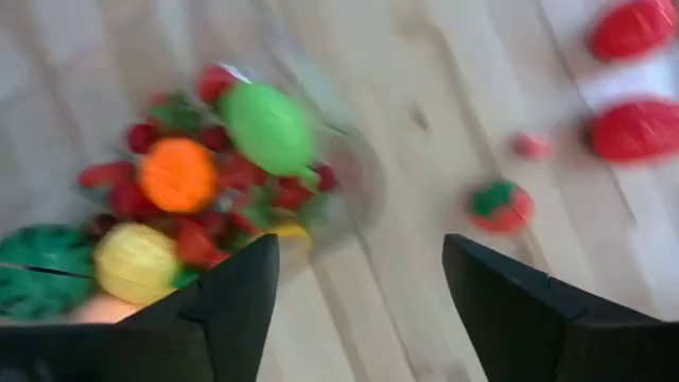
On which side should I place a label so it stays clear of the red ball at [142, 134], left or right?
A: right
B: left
A: right

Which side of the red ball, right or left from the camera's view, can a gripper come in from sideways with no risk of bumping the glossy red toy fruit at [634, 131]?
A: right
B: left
B: left

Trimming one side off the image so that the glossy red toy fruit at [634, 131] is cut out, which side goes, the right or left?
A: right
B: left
A: right

